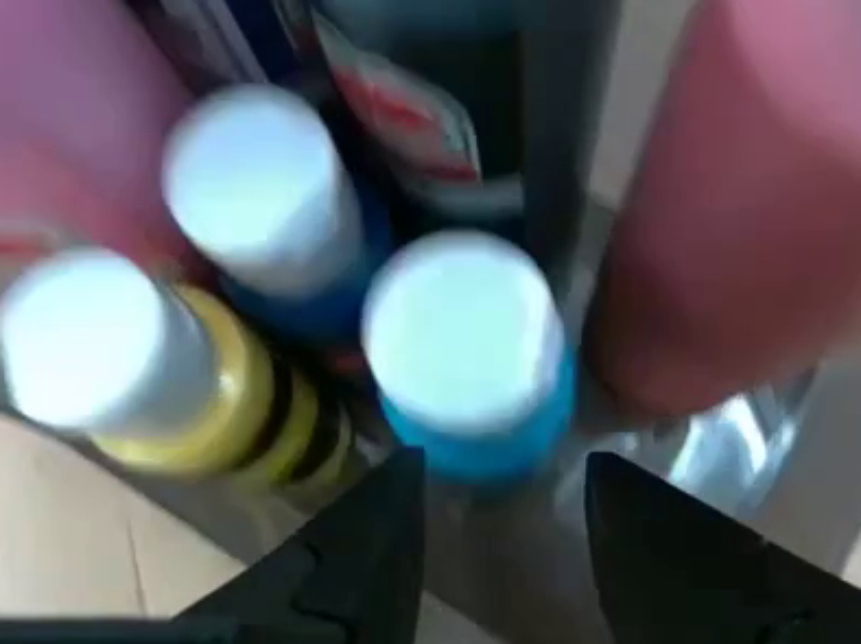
- Assuming the lens faces south, is the yellow bottle at <143, 372> west or east of the white cap at <464, 324>?
- east
- If a laser pointer's dot moved from the white cap at <464, 324> to the yellow bottle at <143, 372> on a screen displaying this picture, would it travel right or left?
- left
